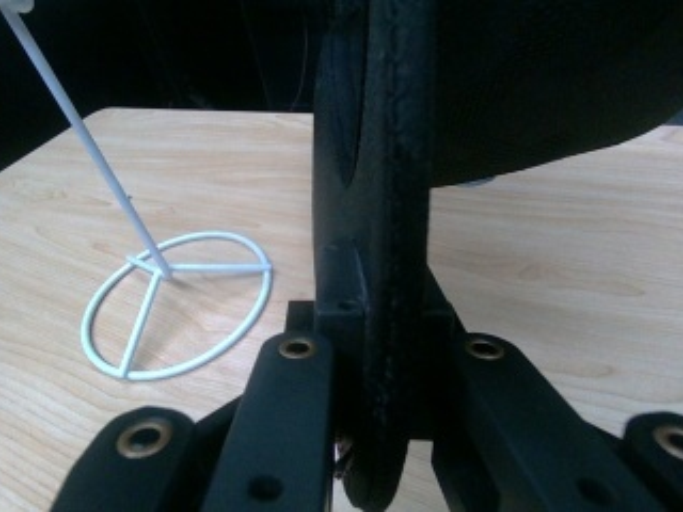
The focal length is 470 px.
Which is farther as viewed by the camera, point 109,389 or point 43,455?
point 109,389

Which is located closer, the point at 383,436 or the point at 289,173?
the point at 383,436

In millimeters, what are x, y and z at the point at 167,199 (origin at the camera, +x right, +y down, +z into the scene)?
(-167, -54, 436)

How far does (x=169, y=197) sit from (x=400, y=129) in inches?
16.58

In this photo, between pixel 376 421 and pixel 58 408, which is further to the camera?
pixel 58 408

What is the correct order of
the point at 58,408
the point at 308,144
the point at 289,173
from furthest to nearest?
the point at 308,144 > the point at 289,173 > the point at 58,408

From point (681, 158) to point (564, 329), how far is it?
0.194 meters

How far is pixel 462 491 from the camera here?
7.2 centimetres

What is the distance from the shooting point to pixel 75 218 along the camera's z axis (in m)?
0.438

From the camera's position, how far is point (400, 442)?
71 mm

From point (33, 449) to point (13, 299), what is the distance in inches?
6.20

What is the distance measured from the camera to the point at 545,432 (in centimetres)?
5.8

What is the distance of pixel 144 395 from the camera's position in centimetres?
27.0

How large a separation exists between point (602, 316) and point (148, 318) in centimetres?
28.3

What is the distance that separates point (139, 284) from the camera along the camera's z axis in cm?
34.6

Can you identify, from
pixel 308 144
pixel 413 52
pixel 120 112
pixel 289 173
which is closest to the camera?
pixel 413 52

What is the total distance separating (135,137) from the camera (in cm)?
55.9

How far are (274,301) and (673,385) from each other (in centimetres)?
22.1

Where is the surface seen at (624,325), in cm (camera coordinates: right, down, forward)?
(15.1, 3.7, 25.5)

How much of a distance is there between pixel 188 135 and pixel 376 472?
1.743 ft

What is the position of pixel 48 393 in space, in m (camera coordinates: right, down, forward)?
(-0.186, 0.087, 0.282)

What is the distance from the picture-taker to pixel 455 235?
330mm

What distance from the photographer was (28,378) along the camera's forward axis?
0.965 ft
